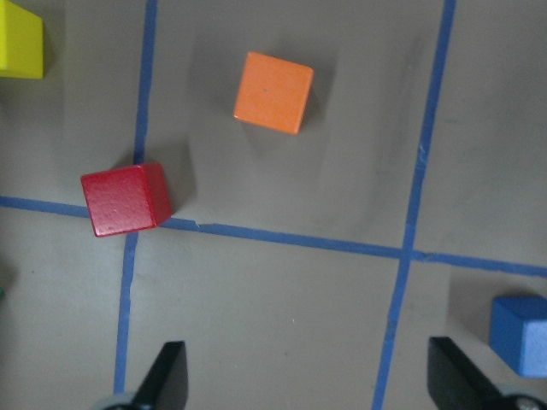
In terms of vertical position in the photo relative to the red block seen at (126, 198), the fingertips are further down.
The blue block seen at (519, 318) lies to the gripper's right.
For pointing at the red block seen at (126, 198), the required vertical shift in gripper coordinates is up.
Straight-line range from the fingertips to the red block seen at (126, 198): 197 mm.
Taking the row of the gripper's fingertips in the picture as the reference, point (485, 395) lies below it.
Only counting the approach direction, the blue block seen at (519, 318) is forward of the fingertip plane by 157 mm.
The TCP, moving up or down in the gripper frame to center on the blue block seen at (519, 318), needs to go 49 mm down.
